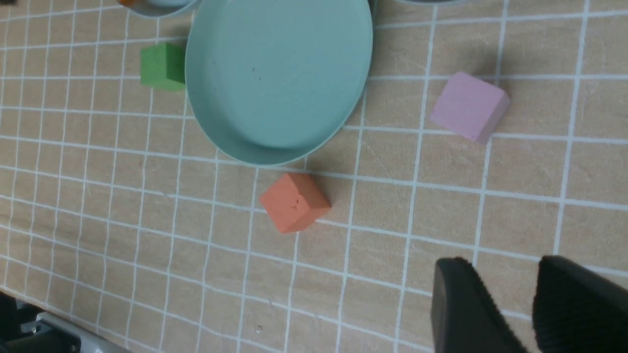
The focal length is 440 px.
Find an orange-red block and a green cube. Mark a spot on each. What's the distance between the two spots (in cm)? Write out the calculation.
Orange-red block: at (293, 200), depth ≈ 35.1 cm
Green cube: at (162, 62), depth ≈ 42.3 cm
Offset in the image plane ≈ 18.1 cm
Depth offset = 42.3 - 35.1 = 7.2 cm
Straight-line distance = √(offset in the image plane² + depth offset²) = √(18.1² + 7.2²) = 19.5 cm
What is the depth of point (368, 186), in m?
0.356
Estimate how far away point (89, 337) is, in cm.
51.4
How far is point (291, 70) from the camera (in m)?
0.390
